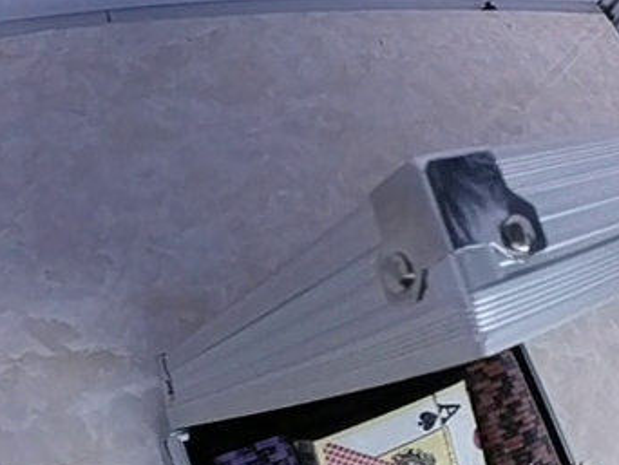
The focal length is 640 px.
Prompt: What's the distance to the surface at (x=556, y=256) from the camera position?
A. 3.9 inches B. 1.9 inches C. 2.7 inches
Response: A

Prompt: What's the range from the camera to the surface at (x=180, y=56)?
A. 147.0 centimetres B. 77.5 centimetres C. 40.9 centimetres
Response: C

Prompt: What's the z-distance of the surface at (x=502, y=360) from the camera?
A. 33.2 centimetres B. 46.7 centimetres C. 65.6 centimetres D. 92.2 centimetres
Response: A

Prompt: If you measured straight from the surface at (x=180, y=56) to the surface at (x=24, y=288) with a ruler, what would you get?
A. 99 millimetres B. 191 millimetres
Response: B

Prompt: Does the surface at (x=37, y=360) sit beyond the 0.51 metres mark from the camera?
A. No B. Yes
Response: A

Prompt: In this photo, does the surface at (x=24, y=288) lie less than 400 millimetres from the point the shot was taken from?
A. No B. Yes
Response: B

